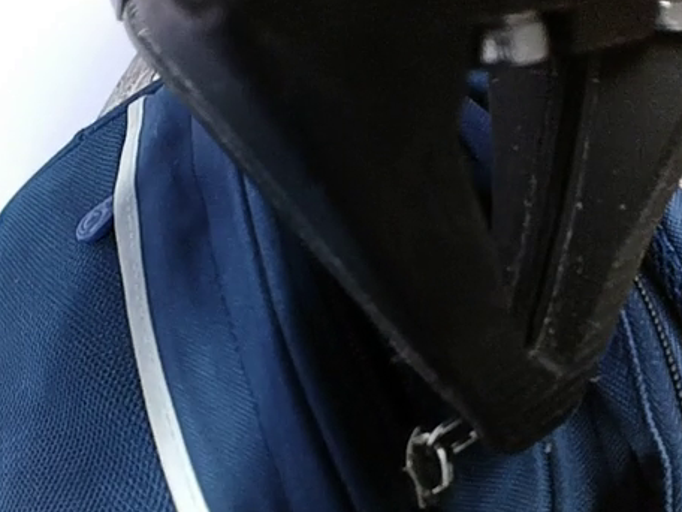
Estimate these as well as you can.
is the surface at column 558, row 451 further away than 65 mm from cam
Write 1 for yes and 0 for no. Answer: 1
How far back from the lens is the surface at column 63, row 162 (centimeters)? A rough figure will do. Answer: 18 cm.
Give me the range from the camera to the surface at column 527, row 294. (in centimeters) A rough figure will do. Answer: Its depth is about 6 cm.
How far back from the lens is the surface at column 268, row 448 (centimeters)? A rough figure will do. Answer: Approximately 10 cm.
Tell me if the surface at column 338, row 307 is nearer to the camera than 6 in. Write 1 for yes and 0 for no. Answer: 1
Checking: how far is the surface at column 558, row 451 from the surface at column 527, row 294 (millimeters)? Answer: I'd say 52 mm.
